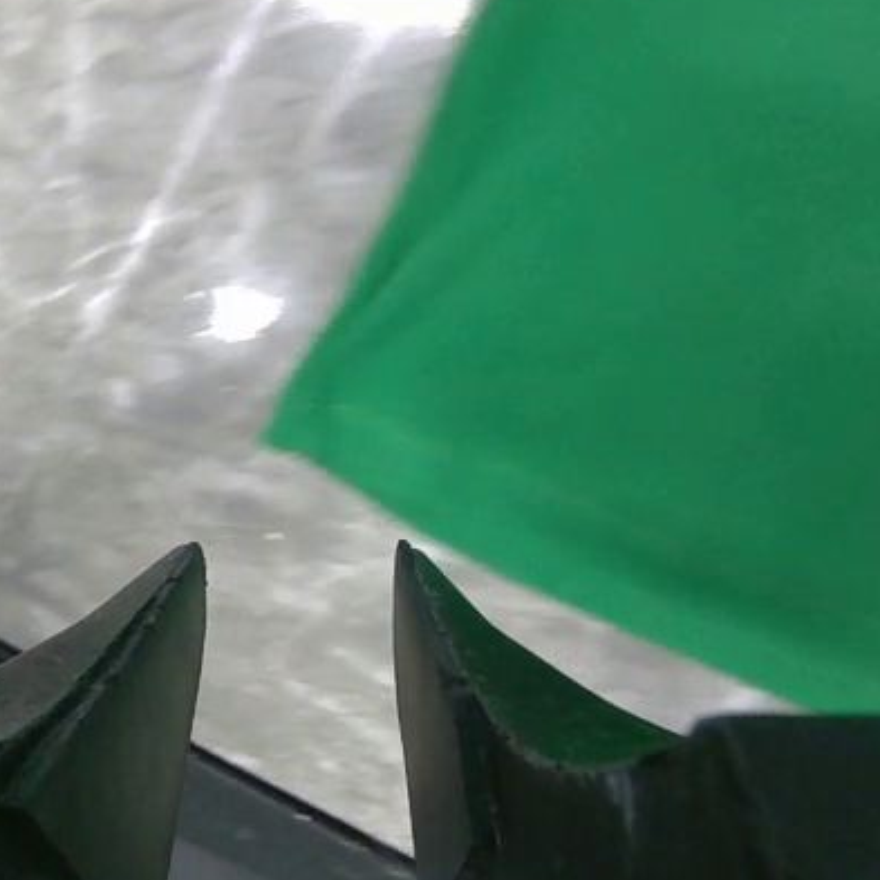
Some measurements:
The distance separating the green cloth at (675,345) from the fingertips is 4 inches.
